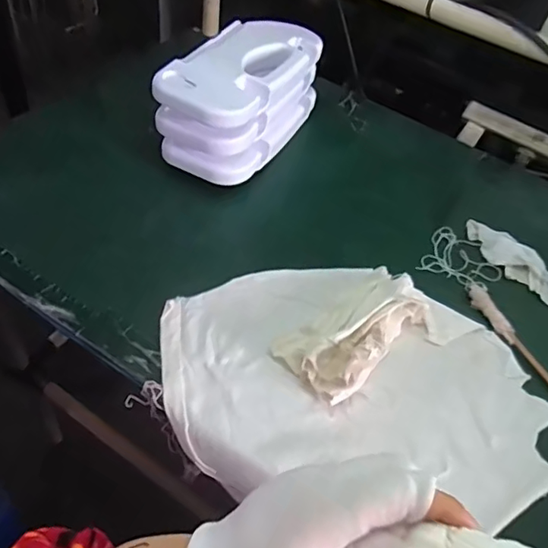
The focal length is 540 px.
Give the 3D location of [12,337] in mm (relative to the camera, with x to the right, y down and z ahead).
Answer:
(-438, 106, 897)

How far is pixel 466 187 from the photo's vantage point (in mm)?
746

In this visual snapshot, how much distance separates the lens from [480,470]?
1.582 ft

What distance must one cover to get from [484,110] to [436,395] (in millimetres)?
552

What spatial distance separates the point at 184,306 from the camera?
55.8 cm

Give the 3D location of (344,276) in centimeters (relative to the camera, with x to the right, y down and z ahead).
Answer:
(8.0, 0.3, 61.2)

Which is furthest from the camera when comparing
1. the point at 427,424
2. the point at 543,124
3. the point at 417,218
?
the point at 543,124

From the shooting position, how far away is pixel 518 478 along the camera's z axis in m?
0.481

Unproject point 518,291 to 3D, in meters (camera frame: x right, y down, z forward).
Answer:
(0.290, 0.021, 0.637)

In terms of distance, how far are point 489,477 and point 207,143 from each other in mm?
465

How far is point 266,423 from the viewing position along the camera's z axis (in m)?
0.489

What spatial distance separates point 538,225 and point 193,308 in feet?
1.528

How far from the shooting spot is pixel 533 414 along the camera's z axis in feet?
1.733

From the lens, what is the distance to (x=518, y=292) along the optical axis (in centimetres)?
63.7

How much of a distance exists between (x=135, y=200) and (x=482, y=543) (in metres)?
0.521

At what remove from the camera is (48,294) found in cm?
54.5

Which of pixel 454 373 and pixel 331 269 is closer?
pixel 454 373

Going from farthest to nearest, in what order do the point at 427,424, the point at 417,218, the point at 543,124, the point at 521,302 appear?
the point at 543,124
the point at 417,218
the point at 521,302
the point at 427,424

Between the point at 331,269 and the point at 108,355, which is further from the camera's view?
the point at 331,269

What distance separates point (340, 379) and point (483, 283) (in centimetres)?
24.9

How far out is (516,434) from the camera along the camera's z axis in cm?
51.2

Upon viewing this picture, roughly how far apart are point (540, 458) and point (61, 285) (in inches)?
19.59
